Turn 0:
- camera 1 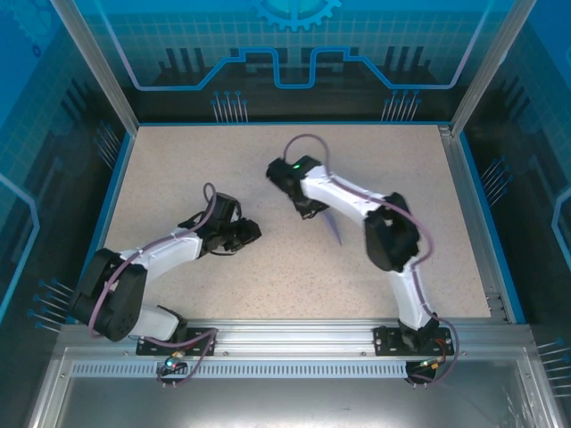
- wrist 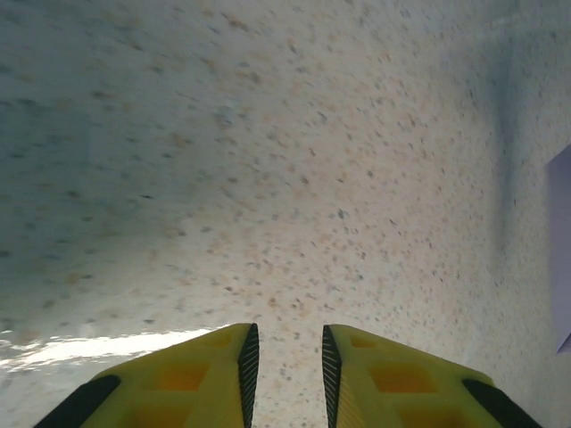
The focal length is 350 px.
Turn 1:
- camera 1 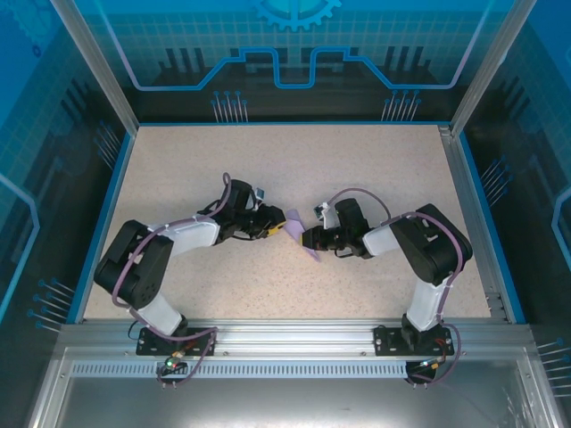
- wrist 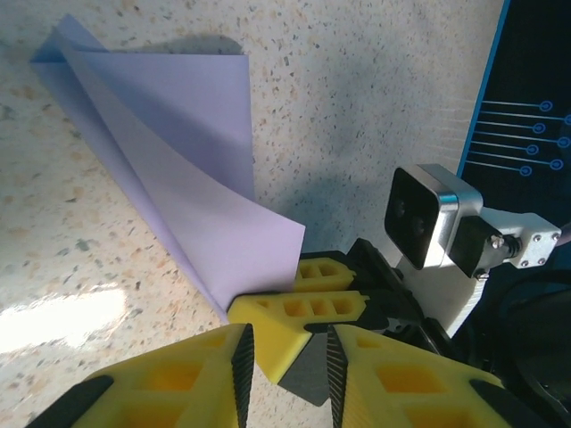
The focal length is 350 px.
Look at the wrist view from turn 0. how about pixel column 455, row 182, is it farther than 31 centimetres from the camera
No.
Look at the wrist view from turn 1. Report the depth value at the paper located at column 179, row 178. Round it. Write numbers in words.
Thirteen centimetres.
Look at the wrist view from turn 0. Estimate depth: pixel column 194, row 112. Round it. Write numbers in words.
Twelve centimetres.
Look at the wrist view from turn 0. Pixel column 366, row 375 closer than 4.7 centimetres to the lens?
No.
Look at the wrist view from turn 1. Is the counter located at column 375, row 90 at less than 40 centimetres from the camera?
Yes.
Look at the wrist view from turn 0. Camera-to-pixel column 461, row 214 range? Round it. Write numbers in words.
Twenty-three centimetres.
